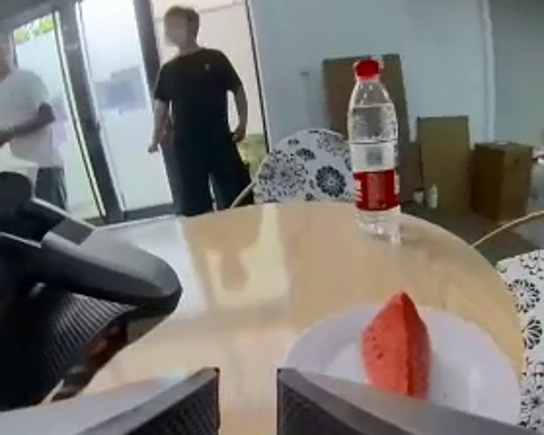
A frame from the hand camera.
Operator: Estimate depth: the slice at x=394, y=342.
Robot: 0.5 ft
Operator: I'd like the distance from the camera to the point at x=459, y=94.
Robot: 8.0 ft
Operator: Which lies at the greater depth: the point at x=435, y=123 or the point at x=153, y=272?
Robot: the point at x=435, y=123
Operator: Work out how far the point at x=359, y=28 is from the camera's viewpoint.
Robot: 7.1 ft
